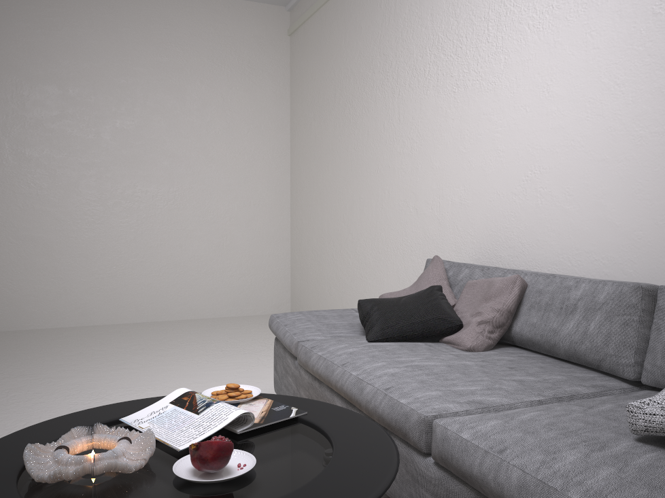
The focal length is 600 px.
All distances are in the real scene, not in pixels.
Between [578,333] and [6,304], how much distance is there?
5.05 metres

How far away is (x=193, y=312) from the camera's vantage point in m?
6.08

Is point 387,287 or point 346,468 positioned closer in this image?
point 346,468

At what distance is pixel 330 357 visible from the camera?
234 cm

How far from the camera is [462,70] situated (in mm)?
3419

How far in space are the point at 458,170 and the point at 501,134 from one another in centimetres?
42

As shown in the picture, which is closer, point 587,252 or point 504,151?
point 587,252

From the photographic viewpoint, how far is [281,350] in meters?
2.85

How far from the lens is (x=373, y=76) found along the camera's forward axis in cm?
450

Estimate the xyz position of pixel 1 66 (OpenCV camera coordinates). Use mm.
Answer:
(-2878, -1584, 5386)

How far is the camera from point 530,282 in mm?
2429

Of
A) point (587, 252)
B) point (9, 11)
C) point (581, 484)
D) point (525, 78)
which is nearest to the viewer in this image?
point (581, 484)

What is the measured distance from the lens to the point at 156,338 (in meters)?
5.10

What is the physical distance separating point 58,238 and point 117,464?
490 cm

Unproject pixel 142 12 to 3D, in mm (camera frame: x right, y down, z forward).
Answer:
(-1795, -2239, 5793)

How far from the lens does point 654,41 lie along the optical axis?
2.24m

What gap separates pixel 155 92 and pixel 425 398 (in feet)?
16.2

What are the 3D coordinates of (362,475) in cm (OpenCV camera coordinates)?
(6, 45, 120)

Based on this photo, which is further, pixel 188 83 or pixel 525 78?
pixel 188 83

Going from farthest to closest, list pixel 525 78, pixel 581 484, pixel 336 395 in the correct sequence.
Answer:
pixel 525 78 > pixel 336 395 > pixel 581 484

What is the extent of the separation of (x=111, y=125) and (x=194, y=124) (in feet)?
2.49

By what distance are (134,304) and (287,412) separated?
462cm

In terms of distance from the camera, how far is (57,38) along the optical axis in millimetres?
5539
